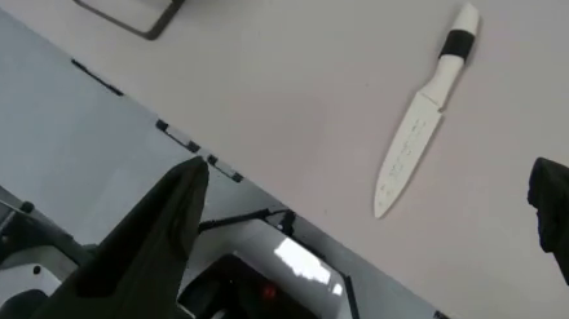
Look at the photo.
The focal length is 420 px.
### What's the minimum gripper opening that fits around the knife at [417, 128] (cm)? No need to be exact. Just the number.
3

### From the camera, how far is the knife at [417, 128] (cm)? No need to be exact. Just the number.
33

